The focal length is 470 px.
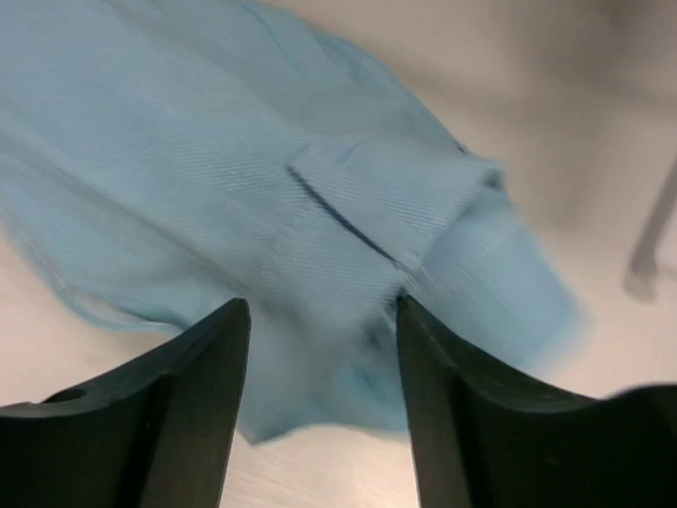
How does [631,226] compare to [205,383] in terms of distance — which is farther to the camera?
[631,226]

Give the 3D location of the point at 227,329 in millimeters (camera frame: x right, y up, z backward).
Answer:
(-29, -20, -122)

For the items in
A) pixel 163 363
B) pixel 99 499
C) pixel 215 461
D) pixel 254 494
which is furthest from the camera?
pixel 254 494

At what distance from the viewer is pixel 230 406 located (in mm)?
126

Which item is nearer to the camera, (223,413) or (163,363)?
(163,363)

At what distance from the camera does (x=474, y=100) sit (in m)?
0.392

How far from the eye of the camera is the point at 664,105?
0.396 metres

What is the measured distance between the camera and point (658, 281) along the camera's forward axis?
1.191ft

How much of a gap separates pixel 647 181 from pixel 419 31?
233mm

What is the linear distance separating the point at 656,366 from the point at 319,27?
1.302ft

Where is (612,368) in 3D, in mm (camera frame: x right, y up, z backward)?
(221, -92, -372)

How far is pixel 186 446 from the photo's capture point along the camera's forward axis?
0.091 m

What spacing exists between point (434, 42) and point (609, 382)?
0.317 m

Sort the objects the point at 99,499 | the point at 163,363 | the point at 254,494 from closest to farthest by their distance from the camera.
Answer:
the point at 99,499 < the point at 163,363 < the point at 254,494

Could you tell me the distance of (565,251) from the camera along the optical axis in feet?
1.249

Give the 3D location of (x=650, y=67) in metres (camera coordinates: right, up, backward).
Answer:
(0.273, 0.163, -0.400)

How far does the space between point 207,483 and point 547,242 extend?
347mm

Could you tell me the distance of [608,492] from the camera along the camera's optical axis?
0.130 feet

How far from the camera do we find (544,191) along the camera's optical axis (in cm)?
38.5

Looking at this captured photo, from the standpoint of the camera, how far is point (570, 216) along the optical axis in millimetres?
384

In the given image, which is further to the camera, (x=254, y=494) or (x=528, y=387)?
(x=254, y=494)

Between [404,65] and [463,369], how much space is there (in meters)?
0.360

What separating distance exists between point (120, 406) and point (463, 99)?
15.15 inches
